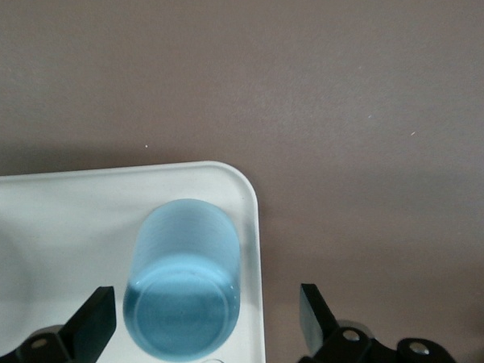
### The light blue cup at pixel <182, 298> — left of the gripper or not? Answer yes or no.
yes

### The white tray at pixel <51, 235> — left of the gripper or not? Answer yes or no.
yes

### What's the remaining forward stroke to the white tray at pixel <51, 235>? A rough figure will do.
2 in more.

